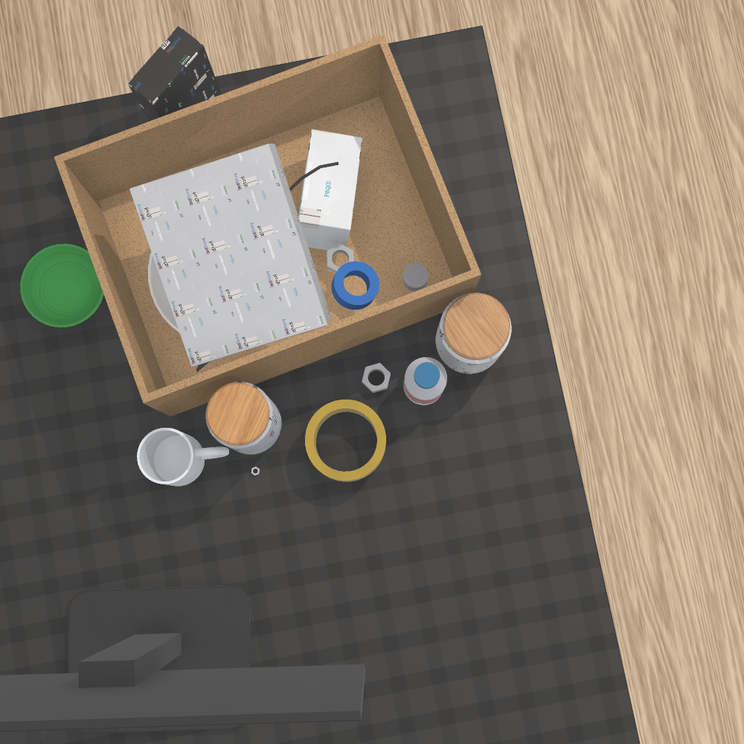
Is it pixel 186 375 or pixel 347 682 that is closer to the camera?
pixel 347 682

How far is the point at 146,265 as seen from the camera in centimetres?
147.2

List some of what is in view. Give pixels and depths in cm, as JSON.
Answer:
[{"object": "box", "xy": [231, 254], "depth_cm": 127.7}, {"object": "nut", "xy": [380, 369], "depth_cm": 144.0}]

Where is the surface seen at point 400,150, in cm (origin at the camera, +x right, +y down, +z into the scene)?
(3.7, -28.3, 148.9)

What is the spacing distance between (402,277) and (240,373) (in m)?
0.260

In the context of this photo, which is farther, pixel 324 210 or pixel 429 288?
pixel 324 210

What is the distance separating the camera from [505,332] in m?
1.341

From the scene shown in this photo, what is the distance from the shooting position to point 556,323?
7.790 ft

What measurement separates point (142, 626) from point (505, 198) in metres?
0.697

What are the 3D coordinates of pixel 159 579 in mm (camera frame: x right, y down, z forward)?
(-260, 253, 1426)

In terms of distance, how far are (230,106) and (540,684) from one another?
2.554 feet

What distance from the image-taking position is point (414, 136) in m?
1.337

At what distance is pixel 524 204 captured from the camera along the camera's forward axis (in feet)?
7.893

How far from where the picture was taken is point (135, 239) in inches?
58.11

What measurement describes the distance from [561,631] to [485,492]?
0.190 m

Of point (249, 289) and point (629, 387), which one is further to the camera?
point (629, 387)

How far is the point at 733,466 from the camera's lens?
2336mm

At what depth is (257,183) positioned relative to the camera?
49.64 inches
